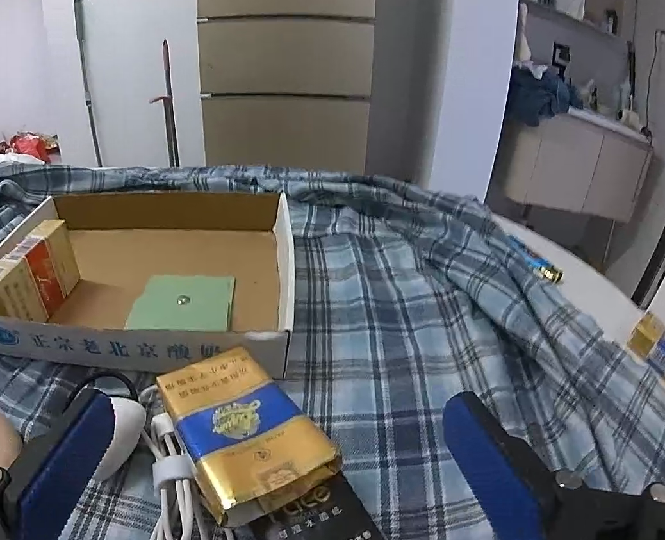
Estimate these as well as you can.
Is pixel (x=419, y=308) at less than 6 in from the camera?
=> Nope.
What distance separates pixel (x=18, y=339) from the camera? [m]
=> 0.188 m.
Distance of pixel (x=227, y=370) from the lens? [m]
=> 0.188 m.
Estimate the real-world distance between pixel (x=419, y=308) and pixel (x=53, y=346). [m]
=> 0.260 m.
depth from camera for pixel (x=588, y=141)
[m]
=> 1.231 m.
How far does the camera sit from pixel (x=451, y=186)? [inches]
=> 54.0 in.
